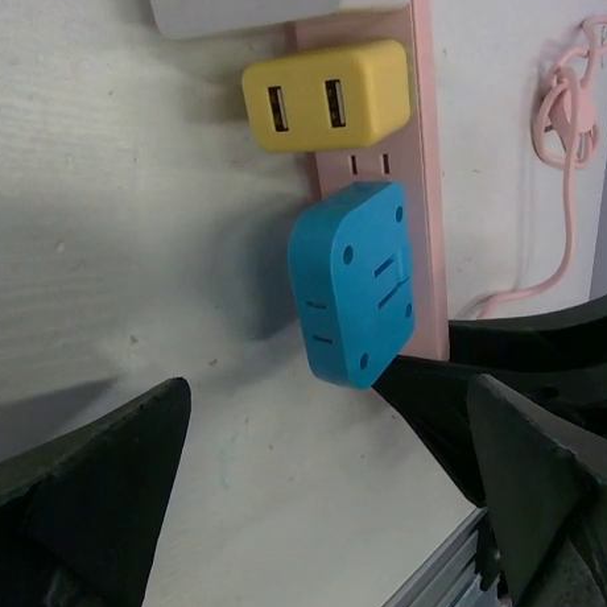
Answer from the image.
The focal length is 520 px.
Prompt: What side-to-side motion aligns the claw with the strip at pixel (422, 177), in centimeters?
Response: Around 3.2 centimeters to the right.

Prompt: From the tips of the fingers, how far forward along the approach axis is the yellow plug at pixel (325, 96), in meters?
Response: 0.054 meters or so.

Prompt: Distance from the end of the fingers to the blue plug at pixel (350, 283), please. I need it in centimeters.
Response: The blue plug at pixel (350, 283) is 3.6 centimeters away.

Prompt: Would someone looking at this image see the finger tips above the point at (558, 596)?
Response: Yes.

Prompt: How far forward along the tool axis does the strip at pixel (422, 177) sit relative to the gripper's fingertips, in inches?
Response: 3.0 inches more.

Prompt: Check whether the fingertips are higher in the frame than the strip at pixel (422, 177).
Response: No.

